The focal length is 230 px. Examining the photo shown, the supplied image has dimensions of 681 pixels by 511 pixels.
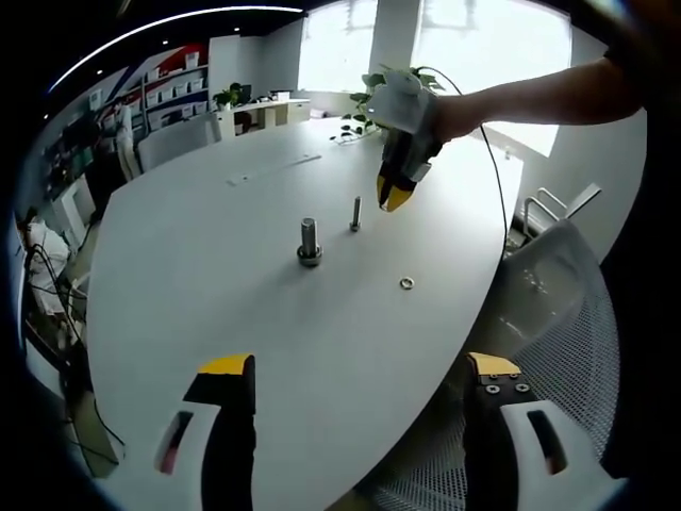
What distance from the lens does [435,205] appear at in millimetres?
471

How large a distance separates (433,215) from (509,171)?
2.895ft

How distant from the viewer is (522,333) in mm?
243

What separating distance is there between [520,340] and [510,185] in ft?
2.47

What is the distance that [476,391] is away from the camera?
73 millimetres

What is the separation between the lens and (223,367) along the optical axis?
87mm

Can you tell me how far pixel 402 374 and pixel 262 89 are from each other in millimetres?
5503

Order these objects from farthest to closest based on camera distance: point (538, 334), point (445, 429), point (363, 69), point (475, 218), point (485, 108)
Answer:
point (363, 69)
point (475, 218)
point (538, 334)
point (485, 108)
point (445, 429)

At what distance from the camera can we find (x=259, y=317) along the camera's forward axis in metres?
0.24

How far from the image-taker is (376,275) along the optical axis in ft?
1.00

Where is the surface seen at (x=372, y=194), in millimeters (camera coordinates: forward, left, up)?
(480, -46, 146)

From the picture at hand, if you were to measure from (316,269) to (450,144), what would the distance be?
1200 mm

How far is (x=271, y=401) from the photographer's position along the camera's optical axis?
0.571 feet

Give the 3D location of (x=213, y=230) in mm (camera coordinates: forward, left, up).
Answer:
(350, 250, 54)

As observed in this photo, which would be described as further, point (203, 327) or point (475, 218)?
point (475, 218)

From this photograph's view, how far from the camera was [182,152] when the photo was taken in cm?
78.8

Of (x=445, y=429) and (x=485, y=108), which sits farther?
(x=485, y=108)

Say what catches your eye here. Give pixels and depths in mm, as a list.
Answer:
- loose washer [407, 283]: 299 mm
- small upright bolt [356, 213]: 356 mm
- large upright bolt [310, 243]: 289 mm
